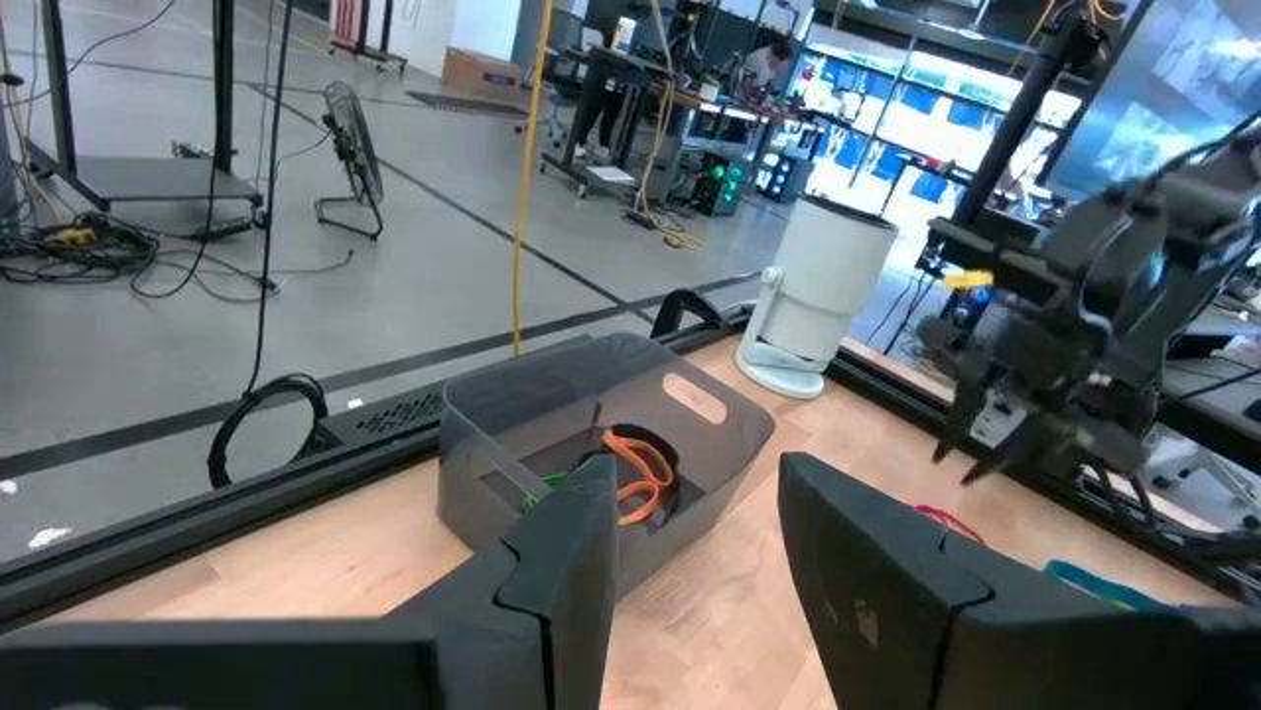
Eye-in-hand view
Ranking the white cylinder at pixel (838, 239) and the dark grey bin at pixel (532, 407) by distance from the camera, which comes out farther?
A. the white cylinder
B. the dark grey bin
A
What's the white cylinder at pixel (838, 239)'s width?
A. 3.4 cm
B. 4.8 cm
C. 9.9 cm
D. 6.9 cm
C
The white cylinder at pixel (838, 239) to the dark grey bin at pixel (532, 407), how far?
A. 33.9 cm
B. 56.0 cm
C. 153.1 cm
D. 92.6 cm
A
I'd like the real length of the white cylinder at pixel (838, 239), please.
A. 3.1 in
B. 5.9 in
B
